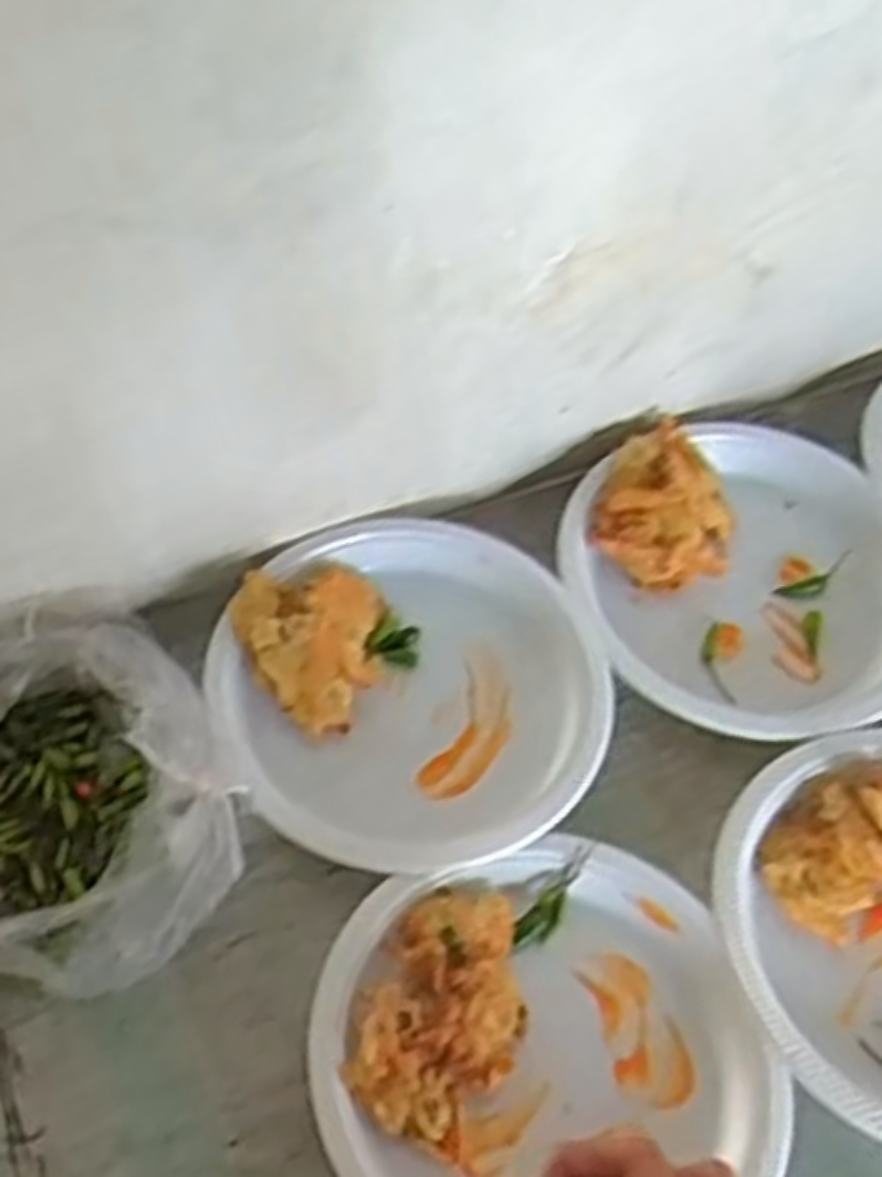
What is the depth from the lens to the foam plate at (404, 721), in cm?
69.9
